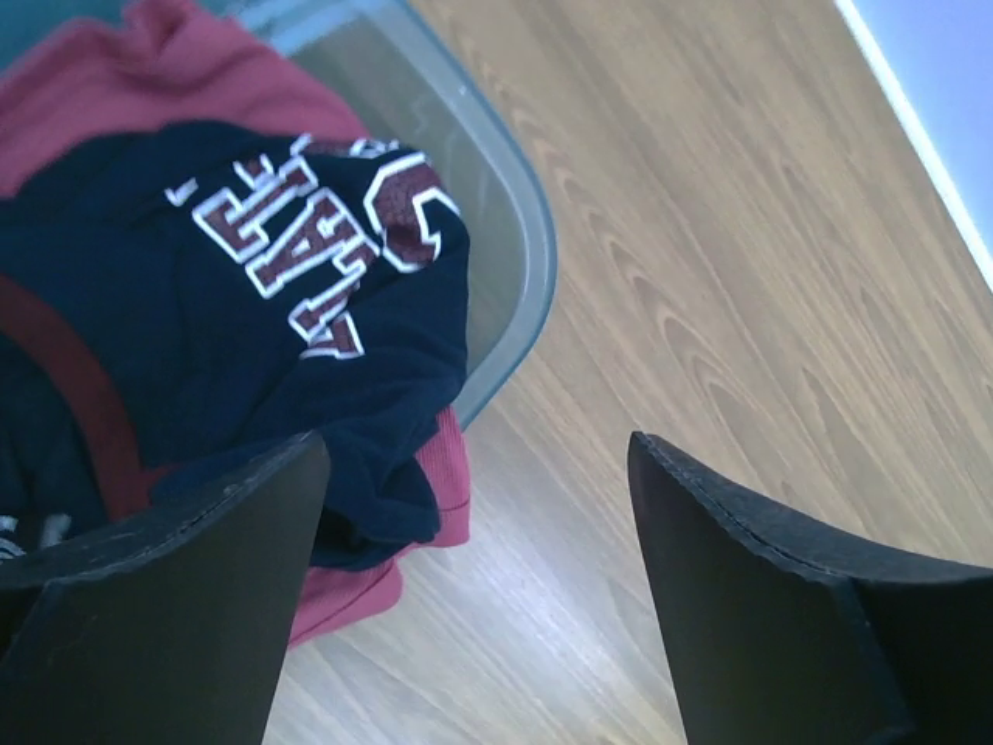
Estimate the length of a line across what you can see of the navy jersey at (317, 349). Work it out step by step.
Actual size ≈ 16.6 cm
Edge pixels: (65, 320), (464, 366)
Size in the image = √((464 - 65)² + (366 - 320)²) = 402 px
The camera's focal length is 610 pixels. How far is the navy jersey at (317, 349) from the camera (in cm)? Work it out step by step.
Distance = focal length · actual size / size in the image = 610 · 16.6 / 402 = 25.2 cm
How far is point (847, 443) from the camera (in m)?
0.463
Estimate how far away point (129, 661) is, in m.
0.074
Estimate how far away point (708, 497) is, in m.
0.101
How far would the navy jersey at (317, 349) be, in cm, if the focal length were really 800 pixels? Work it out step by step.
Distance = focal length · actual size / size in the image = 800 · 16.6 / 402 = 33.0 cm
